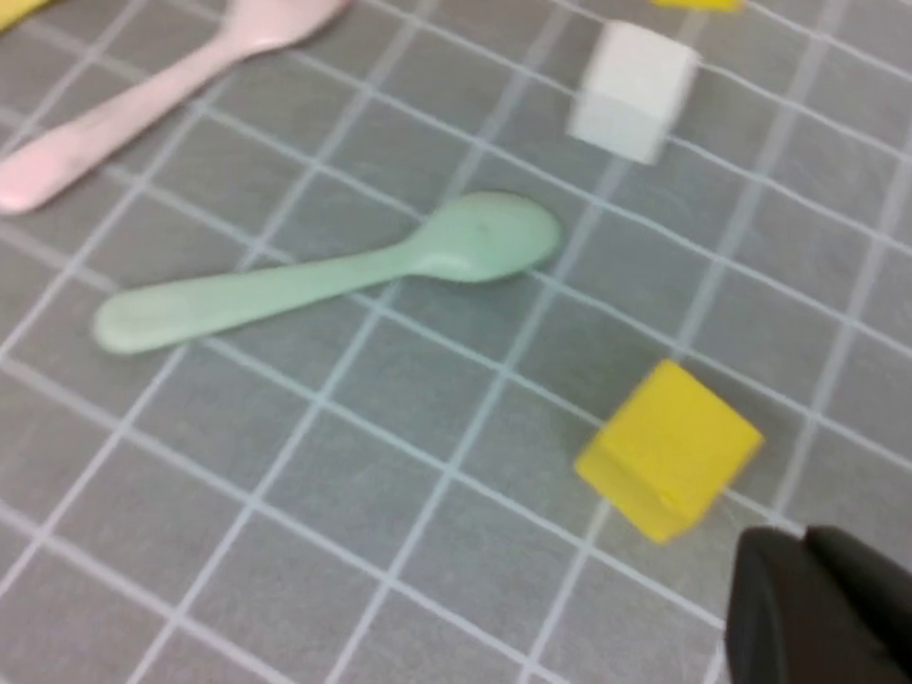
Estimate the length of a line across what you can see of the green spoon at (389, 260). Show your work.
Physical span ≈ 16.0 cm
Endpoints: (94, 334), (554, 219)
Span in the image = √((554 - 94)² + (334 - 219)²) = 474 px
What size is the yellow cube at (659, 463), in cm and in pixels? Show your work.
Physical span ≈ 4.6 cm
Endpoints: (620, 510), (715, 396)
Span in the image = √((715 - 620)² + (510 - 396)²) = 148 px
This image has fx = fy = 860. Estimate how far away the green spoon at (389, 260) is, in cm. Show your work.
Depth = focal length × physical span / span in the image = 860 × 16.0 / 474 = 29.0 cm
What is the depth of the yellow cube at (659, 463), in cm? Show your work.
Depth = focal length × physical span / span in the image = 860 × 4.6 / 148 = 26.7 cm
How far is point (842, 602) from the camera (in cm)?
9.5
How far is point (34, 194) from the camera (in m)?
0.298
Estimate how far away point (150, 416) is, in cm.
27.8
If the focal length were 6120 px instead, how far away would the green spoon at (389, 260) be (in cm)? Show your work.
Depth = focal length × physical span / span in the image = 6120 × 16.0 / 474 = 206.6 cm
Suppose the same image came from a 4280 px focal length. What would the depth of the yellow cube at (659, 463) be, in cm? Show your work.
Depth = focal length × physical span / span in the image = 4280 × 4.6 / 148 = 133.0 cm
